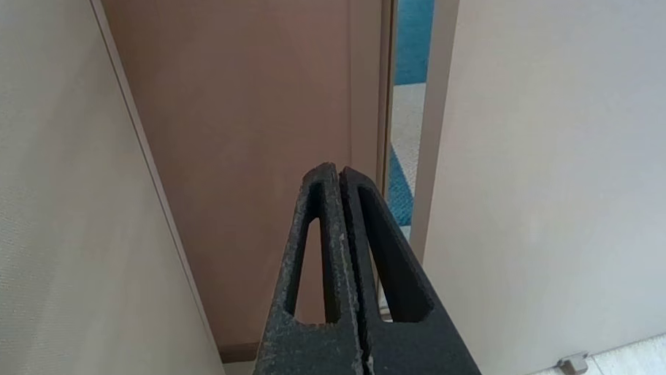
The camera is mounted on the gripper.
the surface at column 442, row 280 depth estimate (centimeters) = 62
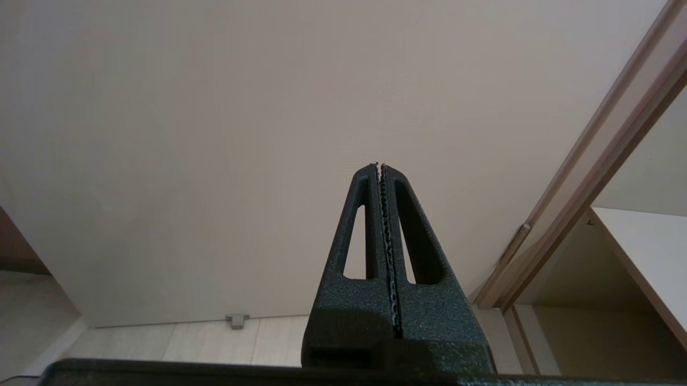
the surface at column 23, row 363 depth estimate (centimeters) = 73
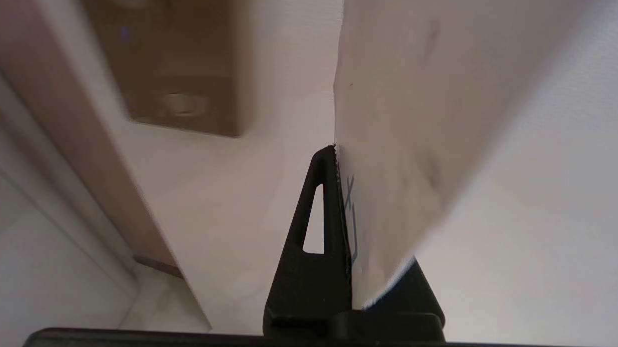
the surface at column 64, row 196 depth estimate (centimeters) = 60
